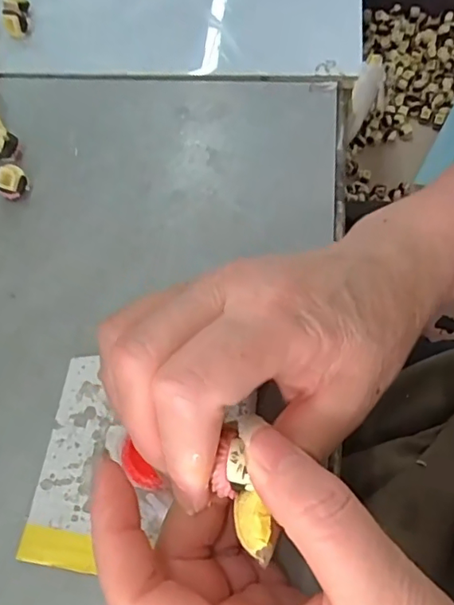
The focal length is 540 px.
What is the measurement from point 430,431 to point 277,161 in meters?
0.199

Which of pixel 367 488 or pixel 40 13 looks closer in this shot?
pixel 367 488

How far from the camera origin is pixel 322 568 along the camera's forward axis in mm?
140

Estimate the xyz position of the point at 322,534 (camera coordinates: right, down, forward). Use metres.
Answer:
(0.026, 0.063, 0.140)

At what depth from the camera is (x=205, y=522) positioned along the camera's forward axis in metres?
0.173

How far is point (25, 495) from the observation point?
0.724 feet

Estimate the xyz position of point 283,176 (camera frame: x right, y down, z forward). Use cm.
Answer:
(3.1, -6.7, 30.6)

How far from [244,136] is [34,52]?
152 mm

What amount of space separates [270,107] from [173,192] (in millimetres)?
79

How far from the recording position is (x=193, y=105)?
0.331 metres

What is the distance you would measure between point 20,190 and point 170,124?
93 mm

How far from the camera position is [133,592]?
0.141m

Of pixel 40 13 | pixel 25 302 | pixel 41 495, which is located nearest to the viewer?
pixel 41 495

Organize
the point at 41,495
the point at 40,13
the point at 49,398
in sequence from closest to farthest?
1. the point at 41,495
2. the point at 49,398
3. the point at 40,13

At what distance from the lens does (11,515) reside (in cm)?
21.6

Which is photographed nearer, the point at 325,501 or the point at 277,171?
the point at 325,501

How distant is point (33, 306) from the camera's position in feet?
0.880

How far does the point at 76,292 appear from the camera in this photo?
272mm

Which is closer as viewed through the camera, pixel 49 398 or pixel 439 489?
pixel 49 398

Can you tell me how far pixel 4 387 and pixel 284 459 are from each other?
15.1cm

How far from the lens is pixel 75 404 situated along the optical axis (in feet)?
0.789

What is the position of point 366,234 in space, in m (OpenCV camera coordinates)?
(0.057, -0.027, 0.227)
